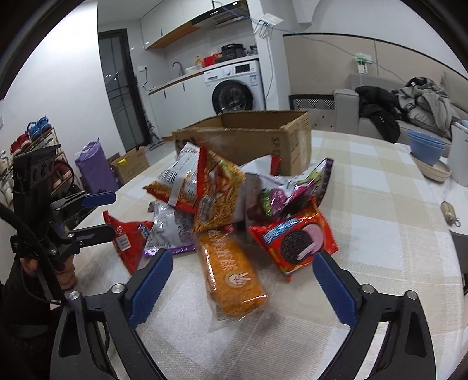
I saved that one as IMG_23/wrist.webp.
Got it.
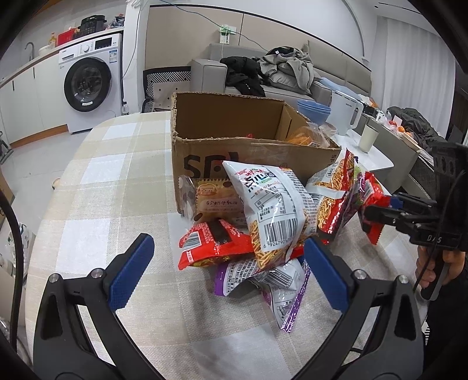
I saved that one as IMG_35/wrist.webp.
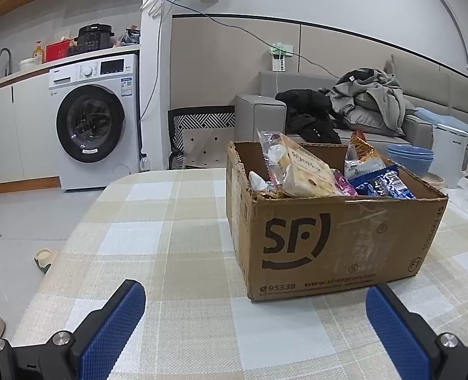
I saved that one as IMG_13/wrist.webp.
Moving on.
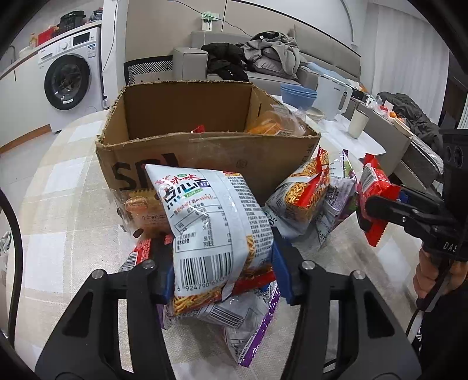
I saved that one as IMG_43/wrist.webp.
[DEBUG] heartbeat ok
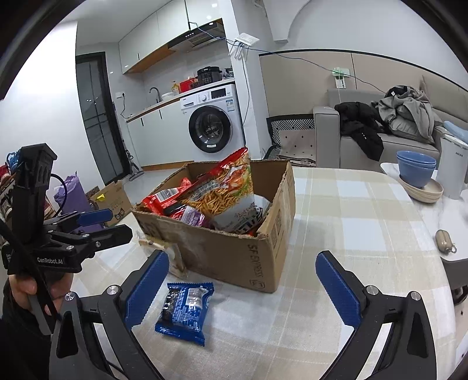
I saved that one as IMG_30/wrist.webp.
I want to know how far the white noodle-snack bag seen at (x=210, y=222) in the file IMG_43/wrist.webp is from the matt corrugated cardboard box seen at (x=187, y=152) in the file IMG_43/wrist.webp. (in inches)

2.7 inches

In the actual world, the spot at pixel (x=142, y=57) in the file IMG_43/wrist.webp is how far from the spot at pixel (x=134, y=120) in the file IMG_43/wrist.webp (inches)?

95.1 inches

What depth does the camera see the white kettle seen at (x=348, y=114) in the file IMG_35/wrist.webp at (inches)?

36.3 inches

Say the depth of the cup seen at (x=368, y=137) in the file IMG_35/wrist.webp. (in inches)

32.5 inches

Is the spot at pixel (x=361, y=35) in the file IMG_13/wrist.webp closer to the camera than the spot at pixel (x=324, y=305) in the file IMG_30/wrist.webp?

no

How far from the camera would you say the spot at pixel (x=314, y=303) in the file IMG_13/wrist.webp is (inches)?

10.7 inches

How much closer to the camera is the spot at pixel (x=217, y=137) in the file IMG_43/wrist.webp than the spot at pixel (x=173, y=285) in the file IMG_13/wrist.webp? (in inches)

6.6 inches

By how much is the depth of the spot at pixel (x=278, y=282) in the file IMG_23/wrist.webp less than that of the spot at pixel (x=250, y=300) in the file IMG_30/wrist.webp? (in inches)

1.4 inches

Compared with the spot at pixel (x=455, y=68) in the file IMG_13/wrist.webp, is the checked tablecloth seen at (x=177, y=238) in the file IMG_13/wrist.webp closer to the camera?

yes

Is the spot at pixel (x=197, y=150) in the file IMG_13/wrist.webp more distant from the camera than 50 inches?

yes

